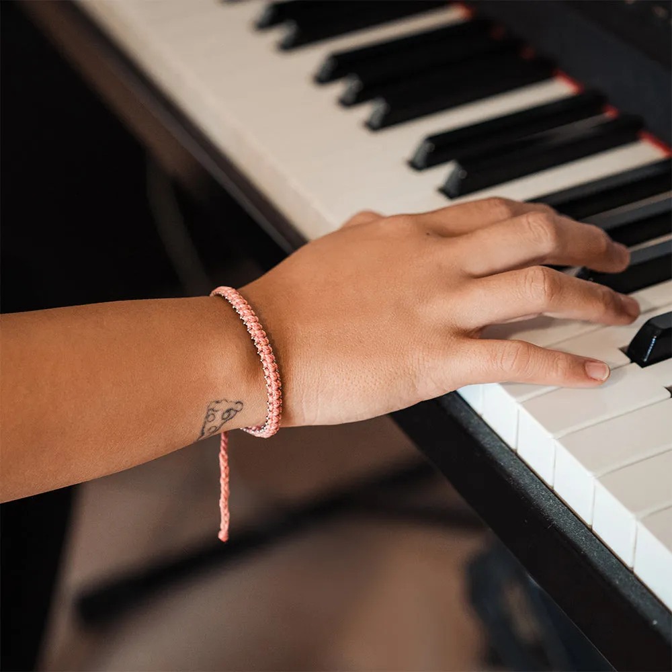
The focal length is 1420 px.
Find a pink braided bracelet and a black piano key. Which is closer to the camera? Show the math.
Pink braided bracelet: pixel (271, 392), depth ≈ 51.6 cm
Black piano key: pixel (539, 153), depth ≈ 61.6 cm
Depths: 51.6 < 61.6
Answer: pink braided bracelet
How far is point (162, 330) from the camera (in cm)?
51.5
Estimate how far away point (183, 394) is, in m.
0.510
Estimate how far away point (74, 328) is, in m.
0.508
